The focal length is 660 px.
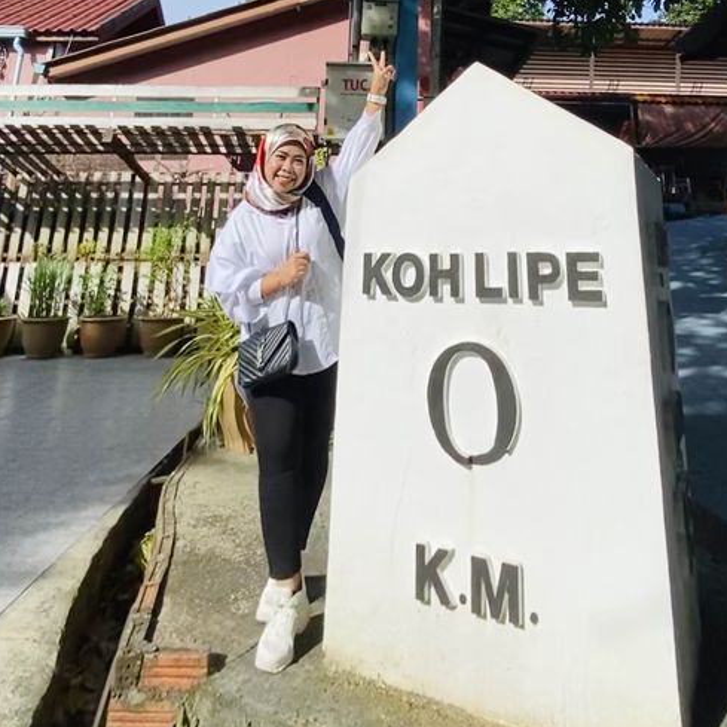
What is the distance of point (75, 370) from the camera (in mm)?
6175

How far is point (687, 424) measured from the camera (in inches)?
145

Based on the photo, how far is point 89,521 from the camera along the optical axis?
2910 millimetres

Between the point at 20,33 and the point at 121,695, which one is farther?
the point at 20,33

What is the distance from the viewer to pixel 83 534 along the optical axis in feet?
9.07

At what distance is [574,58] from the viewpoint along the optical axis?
14.4m

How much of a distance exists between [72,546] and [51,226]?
597 centimetres

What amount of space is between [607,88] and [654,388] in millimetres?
15167

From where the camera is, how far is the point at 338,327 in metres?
2.05

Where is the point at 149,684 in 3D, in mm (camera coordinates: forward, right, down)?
(1917, -600, 897)

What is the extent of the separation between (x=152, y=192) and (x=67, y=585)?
6138 millimetres

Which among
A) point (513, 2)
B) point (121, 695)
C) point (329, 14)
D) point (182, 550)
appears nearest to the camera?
point (121, 695)

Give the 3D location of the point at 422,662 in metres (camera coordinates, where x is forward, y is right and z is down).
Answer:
(1.75, 0.15, 0.77)

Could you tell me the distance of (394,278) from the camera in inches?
70.1

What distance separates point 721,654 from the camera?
1.90m

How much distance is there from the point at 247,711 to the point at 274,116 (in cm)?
626

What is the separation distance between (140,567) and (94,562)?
1.36 ft

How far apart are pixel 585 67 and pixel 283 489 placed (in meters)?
15.3

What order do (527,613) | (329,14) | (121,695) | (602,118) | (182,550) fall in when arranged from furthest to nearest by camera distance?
(602,118) → (329,14) → (182,550) → (121,695) → (527,613)

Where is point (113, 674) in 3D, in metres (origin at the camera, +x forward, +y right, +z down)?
(1.96, -0.72, 0.89)

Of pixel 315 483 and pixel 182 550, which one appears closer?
pixel 315 483

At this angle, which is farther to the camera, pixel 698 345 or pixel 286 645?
pixel 698 345

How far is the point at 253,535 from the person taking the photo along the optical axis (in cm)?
278
